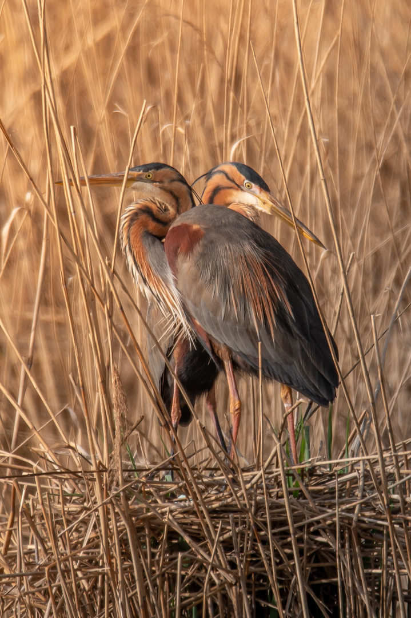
* **the purple heron near (225, 286) camera distance:** 5 feet
